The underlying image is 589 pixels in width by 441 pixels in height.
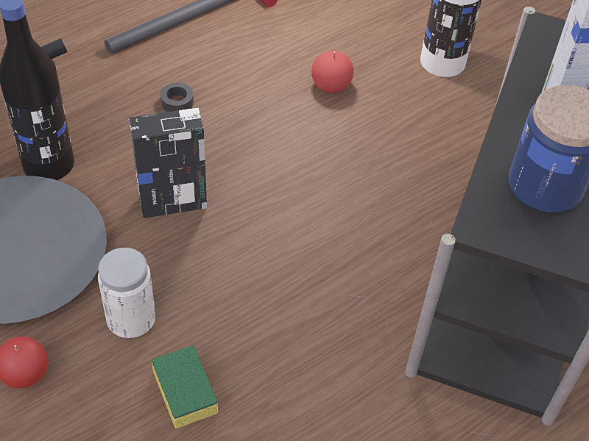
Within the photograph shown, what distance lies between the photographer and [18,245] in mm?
1343

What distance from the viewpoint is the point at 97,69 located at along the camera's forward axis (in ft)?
5.152

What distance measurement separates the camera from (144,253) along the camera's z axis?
1.349 meters

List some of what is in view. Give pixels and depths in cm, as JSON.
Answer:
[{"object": "sponge", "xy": [185, 386], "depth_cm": 118.7}, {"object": "bottle", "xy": [33, 99], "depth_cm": 128.9}]

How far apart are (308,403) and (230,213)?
0.320m

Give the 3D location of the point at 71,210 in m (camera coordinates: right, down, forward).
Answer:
(-0.317, -0.014, 1.375)

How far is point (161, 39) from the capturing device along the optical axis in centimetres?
162.2

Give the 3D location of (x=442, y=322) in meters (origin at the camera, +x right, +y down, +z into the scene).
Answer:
(0.197, 0.135, 1.284)

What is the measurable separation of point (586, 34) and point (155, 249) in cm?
64.8

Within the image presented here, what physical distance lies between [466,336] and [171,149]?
46.0cm

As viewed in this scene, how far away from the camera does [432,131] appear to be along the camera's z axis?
4.982 ft

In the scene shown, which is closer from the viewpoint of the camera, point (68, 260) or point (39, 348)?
point (39, 348)

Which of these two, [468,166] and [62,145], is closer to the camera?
[62,145]

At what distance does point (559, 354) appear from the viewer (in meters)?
1.106

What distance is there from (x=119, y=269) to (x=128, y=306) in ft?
0.163

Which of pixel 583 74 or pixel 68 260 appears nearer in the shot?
pixel 583 74

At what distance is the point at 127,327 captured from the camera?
1236mm

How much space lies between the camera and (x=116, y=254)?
1.195 metres
